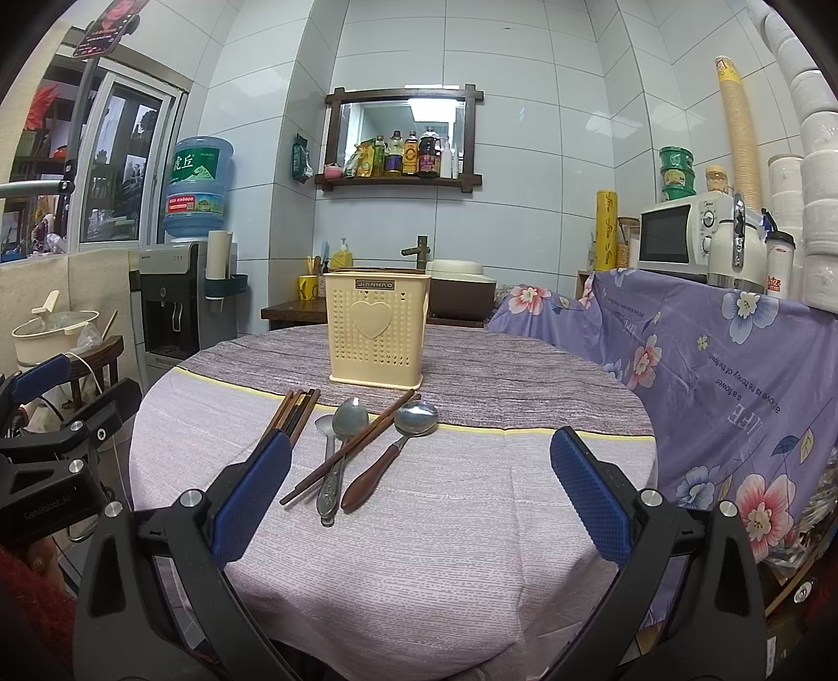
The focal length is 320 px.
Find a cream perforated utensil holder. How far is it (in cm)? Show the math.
Pixel: (376, 310)
Endpoints: (328, 324), (423, 332)
Span in pixels = √((423 − 328)² + (332 − 324)²) = 95 px
Physical span ≈ 13.2 cm
Distance from the camera = focal length × physical span / span in pixels = 320 × 13.2 / 95 = 44.5 cm
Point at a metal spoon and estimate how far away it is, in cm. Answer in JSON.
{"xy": [417, 419], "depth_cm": 32.5}
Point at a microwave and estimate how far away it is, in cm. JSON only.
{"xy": [676, 228], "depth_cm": 72.7}
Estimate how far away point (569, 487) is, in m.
0.089
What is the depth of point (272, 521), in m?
0.184
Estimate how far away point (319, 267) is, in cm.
142.6
